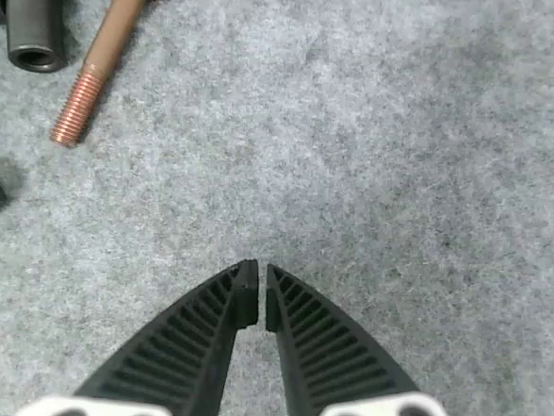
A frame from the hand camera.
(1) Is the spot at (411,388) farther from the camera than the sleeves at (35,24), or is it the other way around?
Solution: That would be the sleeves at (35,24).
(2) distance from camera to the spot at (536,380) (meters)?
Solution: Roughly 0.135 m from the viewpoint.
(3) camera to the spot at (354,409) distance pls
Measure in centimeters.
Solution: It's about 7.3 cm away.
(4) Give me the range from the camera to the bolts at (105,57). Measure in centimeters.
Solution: I'd say 15.4 cm.
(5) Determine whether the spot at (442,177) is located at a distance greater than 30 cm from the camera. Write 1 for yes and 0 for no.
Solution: 0
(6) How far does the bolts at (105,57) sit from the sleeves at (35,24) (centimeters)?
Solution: My estimate is 2.6 cm.
